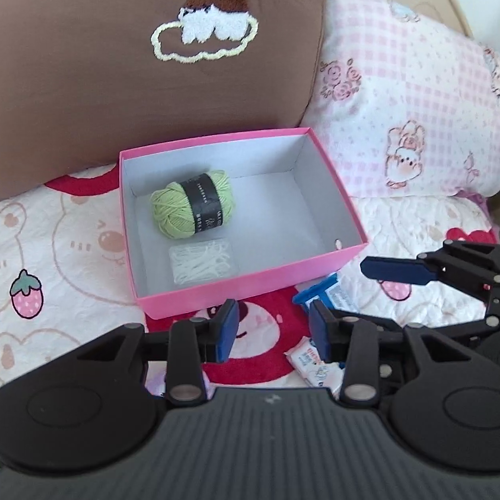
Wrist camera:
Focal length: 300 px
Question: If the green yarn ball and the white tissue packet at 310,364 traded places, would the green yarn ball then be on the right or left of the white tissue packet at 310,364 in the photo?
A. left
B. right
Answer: B

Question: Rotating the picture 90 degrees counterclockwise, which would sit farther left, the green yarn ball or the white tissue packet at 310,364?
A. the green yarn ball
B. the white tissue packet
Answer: A

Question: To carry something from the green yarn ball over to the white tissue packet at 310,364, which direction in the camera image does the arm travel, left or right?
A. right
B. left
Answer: A

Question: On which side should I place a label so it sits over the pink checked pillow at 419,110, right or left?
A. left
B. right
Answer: B

